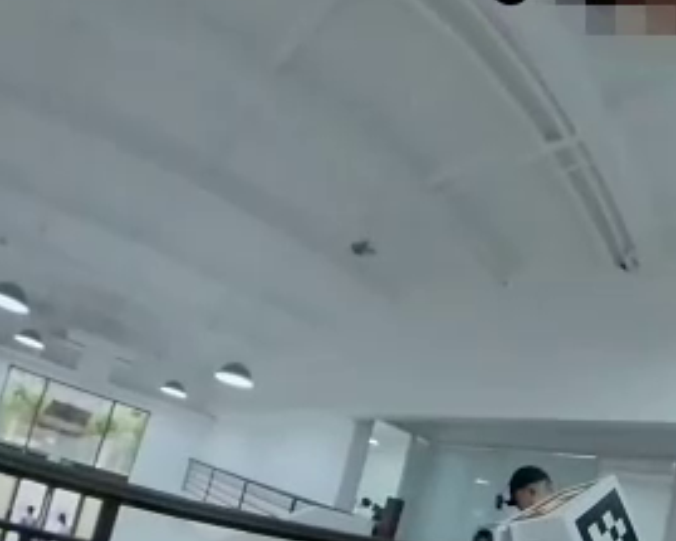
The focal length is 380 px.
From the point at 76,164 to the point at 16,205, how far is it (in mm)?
1139

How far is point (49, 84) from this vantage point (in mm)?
2621

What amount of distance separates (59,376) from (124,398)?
116.1cm

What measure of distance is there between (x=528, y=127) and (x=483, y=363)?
2.232 metres

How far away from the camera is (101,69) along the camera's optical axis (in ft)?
8.435

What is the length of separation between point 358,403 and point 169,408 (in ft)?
10.843

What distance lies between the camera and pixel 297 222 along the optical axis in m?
3.929

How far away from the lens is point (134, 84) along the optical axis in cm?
271.0

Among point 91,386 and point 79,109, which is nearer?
point 79,109

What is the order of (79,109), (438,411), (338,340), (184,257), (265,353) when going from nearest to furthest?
(79,109), (438,411), (184,257), (338,340), (265,353)

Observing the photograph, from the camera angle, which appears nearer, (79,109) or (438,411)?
(79,109)

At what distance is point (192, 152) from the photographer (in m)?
3.291

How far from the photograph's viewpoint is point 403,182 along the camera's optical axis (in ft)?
10.761

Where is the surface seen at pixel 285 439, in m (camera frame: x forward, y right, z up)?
(5.050, -0.692, -2.381)

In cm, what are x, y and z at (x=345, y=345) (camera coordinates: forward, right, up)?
(504.6, 11.7, -97.4)

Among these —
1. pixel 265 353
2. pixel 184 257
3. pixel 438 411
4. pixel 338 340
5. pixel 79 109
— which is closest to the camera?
pixel 79 109

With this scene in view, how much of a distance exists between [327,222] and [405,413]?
2166mm

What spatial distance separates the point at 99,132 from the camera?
3098 mm

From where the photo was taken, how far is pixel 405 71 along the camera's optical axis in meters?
2.475

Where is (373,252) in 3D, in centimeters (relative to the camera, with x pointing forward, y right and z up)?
(287.2, 25.0, 12.8)

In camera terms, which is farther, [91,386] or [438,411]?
[91,386]

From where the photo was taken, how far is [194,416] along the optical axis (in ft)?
18.880

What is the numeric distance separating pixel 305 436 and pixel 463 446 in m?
2.372
